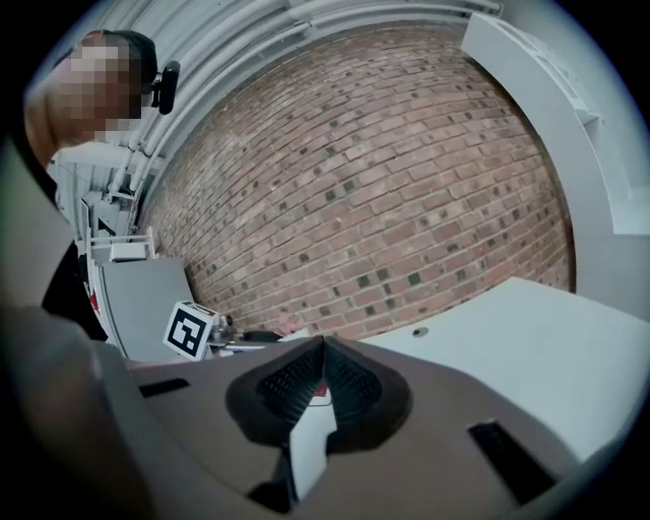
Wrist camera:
Compare the depth of pixel (x=352, y=175) and pixel (x=457, y=326). Which is farther?
A) pixel (x=457, y=326)
B) pixel (x=352, y=175)
-> B
Next: pixel (x=252, y=287) or pixel (x=325, y=234), which is closer to the camera?
A) pixel (x=252, y=287)
B) pixel (x=325, y=234)
-> B
Could you figure out which of pixel (x=280, y=219) and pixel (x=213, y=196) is farther away?
A) pixel (x=213, y=196)
B) pixel (x=280, y=219)
-> A
What distance separates pixel (x=371, y=210) from the camera?
A) 0.526 m
B) 0.294 m
-> A
